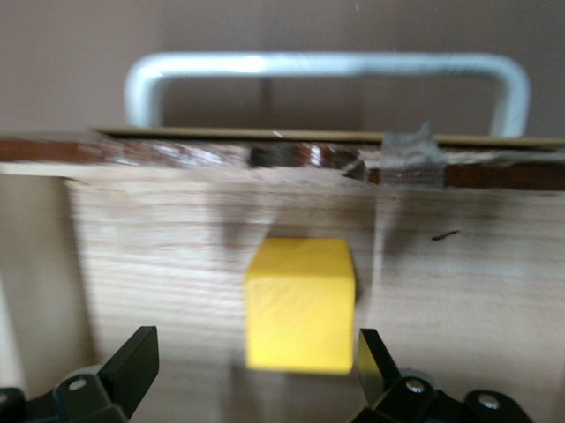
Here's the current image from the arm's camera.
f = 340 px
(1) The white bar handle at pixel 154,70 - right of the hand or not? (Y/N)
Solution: N
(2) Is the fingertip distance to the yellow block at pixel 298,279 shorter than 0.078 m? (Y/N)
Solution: Y
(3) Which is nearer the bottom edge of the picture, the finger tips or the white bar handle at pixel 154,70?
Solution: the finger tips
